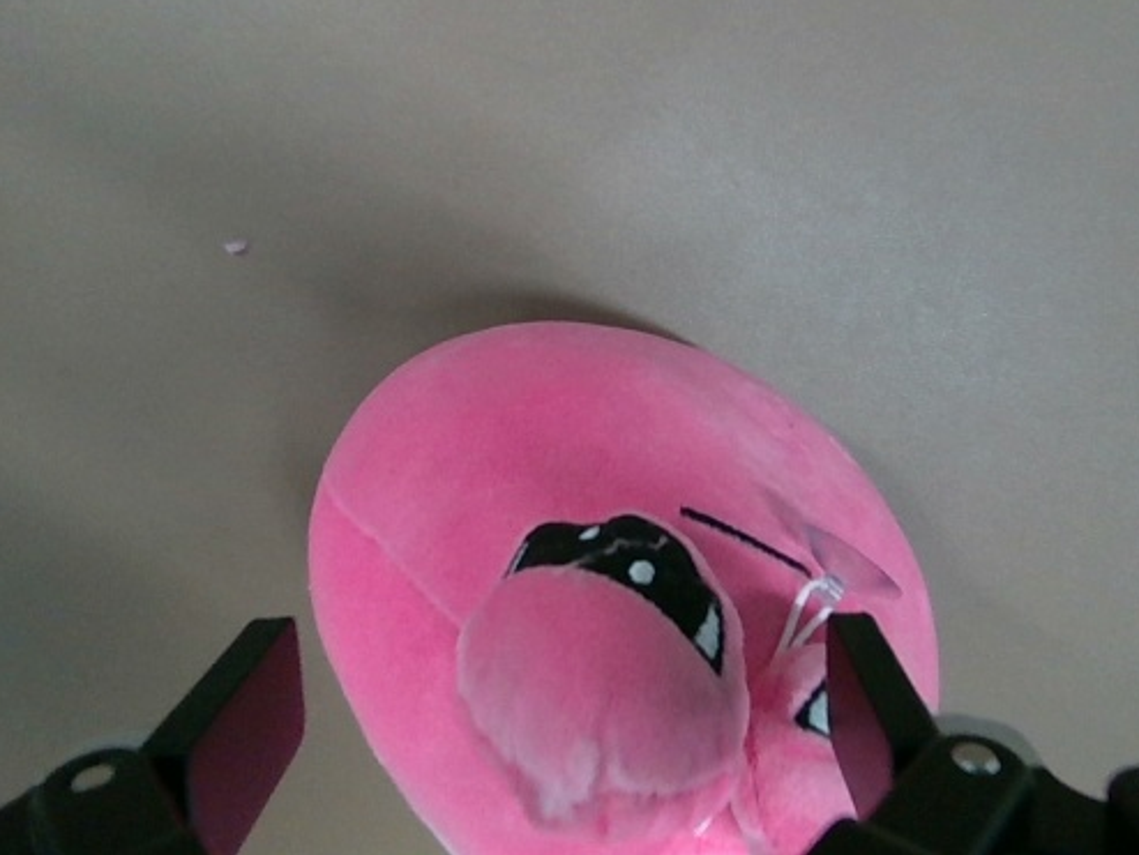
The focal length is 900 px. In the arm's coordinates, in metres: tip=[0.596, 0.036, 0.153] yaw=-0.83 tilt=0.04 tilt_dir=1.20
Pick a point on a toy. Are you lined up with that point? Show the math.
Toy: at (589, 545)
Where the gripper would land: (564, 632)
Offset right in the picture ≈ 0.006 m
Offset up in the picture ≈ 0.019 m
Picture right, in the arm's axes = (cos(yaw), sin(yaw)) = (cos(-0.83), sin(-0.83)) = (0.675, -0.738)
Picture up, in the arm's axes = (-sin(yaw), cos(yaw)) = (0.738, 0.675)
Move = offset right × picture right + offset up × picture up = 0.006 × (0.675, -0.738) + 0.019 × (0.738, 0.675) = (0.018, 0.008) m
Goal = tip + move = (0.596, 0.036) + (0.018, 0.008) = (0.614, 0.044) m
Length of the move = √(0.018² + 0.008²) = 0.01970 m
Lined up (within 0.02 m)? 0.01970 < 0.02, so yes
